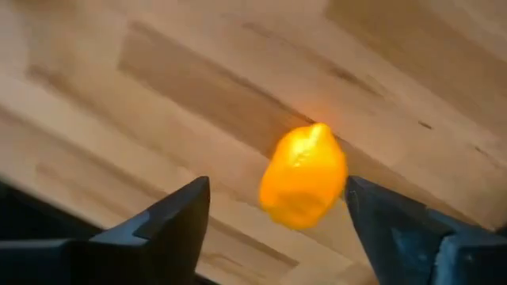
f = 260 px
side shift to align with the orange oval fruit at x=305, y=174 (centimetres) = right: 1.6
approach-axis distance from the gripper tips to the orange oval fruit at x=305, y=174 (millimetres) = 36
